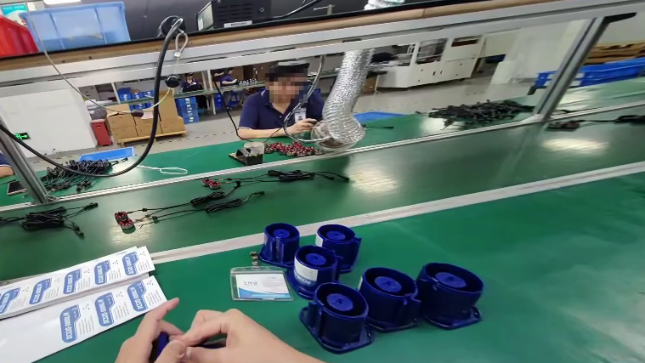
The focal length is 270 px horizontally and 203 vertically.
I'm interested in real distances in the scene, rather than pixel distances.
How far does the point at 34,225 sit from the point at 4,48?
0.654 m

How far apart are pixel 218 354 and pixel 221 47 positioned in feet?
1.698

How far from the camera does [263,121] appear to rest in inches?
58.59

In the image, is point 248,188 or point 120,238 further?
point 248,188

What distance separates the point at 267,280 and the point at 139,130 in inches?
161.96

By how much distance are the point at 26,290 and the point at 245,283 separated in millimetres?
422

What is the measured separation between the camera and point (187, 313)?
0.395 metres

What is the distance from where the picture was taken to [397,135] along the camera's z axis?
1544 millimetres

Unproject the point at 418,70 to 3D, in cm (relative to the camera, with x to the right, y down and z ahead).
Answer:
(175.3, -306.1, 699.0)

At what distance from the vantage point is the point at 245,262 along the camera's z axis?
52.4 centimetres

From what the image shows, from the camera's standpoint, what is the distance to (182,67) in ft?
1.178

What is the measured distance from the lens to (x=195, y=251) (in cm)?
52.3

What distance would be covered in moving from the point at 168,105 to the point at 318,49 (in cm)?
393.5

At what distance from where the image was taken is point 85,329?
31.6 cm

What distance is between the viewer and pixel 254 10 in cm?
53.2

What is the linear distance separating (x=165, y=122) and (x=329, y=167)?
3476 mm

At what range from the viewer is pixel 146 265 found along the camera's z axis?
17.70 inches

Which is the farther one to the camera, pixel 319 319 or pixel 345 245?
pixel 345 245

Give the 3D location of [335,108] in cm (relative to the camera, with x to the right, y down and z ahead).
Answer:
(3.5, -30.8, 95.3)

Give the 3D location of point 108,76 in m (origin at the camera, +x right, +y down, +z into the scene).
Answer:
(-0.352, -0.256, 0.365)

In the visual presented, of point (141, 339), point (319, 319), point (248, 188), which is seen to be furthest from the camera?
point (248, 188)

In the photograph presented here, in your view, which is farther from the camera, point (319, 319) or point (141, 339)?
point (319, 319)

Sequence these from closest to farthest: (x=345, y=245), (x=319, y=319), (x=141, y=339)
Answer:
1. (x=141, y=339)
2. (x=319, y=319)
3. (x=345, y=245)
